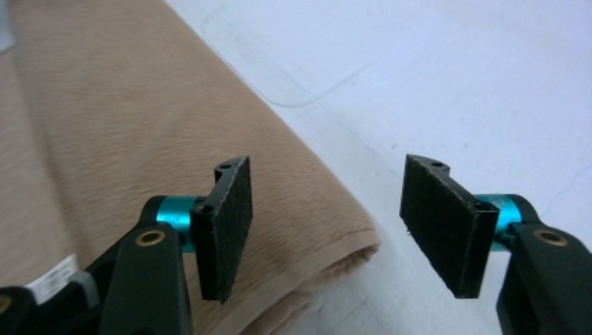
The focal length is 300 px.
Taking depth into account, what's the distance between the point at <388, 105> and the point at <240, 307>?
~15.1 cm.
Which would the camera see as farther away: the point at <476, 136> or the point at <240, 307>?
The point at <476, 136>.
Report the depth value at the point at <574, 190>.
~15.2 cm.
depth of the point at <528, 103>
~18.0 cm.
